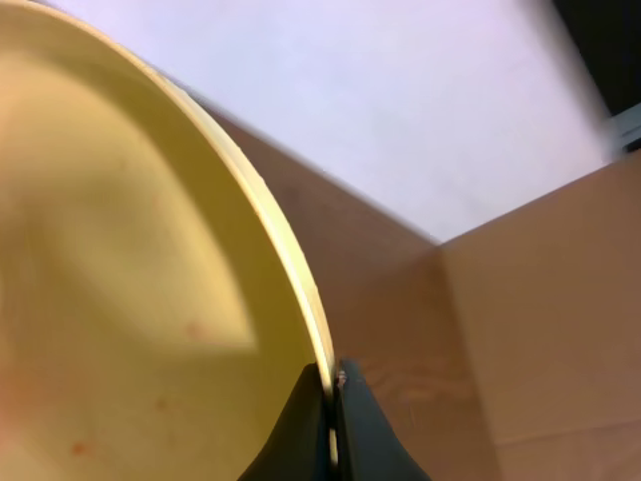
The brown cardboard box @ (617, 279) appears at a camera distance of 72.0 cm.
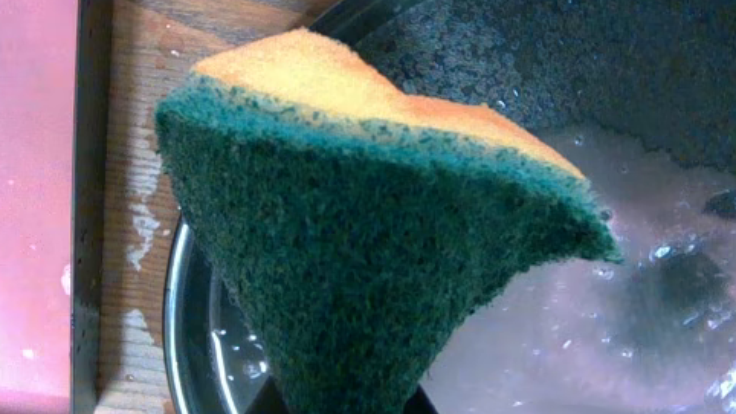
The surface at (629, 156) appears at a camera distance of 21.4 cm.
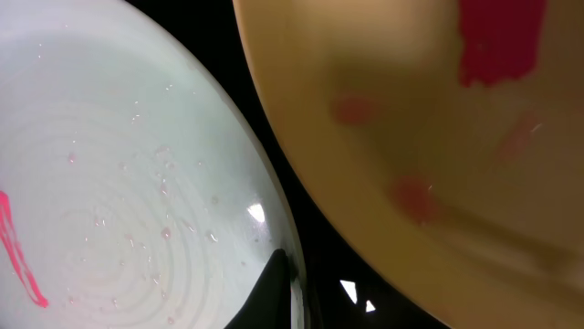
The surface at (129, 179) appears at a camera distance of 10.6 cm.
